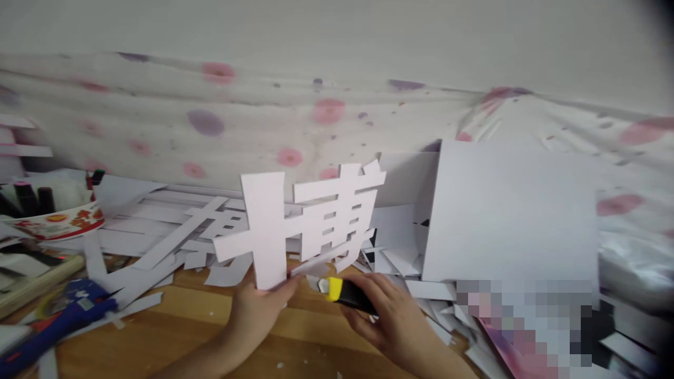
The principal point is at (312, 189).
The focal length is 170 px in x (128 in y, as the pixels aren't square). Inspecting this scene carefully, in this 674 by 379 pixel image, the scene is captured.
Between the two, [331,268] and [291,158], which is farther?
[291,158]

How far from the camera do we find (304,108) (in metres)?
0.40

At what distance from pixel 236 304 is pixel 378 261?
0.32m

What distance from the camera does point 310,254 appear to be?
0.804 ft

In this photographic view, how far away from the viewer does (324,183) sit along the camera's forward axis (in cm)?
20.9

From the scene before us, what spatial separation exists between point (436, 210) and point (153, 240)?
2.204 ft

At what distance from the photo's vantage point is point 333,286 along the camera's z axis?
0.20 meters

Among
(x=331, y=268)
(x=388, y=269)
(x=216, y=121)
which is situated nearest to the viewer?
(x=331, y=268)

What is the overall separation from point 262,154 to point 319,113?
0.693 ft

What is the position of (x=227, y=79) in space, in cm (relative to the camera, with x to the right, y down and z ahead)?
(-19.1, -32.9, 37.6)

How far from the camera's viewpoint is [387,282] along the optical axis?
0.22m

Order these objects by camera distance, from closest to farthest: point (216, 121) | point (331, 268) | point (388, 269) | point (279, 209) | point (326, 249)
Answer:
point (279, 209)
point (326, 249)
point (331, 268)
point (388, 269)
point (216, 121)

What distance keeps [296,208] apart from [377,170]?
0.17 m

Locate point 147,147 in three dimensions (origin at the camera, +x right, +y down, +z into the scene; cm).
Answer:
(-51.1, -17.1, 51.6)

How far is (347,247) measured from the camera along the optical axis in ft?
1.04

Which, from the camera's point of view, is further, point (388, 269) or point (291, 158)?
point (291, 158)

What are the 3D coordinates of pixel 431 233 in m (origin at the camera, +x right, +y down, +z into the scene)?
(0.272, 0.133, 0.382)

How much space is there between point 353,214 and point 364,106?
32.8 centimetres

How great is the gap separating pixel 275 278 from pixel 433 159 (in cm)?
49.6

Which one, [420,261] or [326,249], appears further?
[420,261]

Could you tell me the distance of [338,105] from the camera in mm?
386

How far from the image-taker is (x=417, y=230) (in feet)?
1.57

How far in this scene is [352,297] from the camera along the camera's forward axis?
0.20 meters
